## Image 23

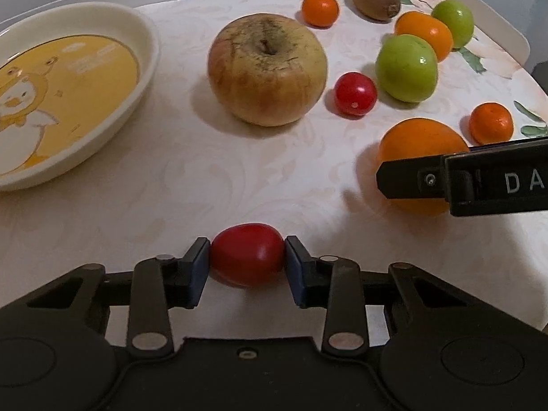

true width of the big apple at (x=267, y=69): 7 centimetres
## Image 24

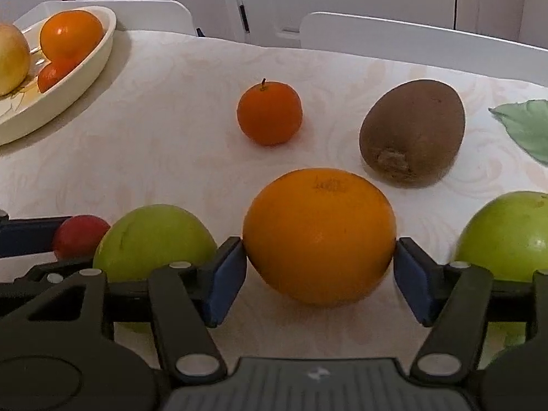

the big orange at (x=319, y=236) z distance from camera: 12 centimetres
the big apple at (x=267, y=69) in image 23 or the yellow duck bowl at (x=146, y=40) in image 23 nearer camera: The big apple
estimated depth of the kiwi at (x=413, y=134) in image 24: 18 centimetres
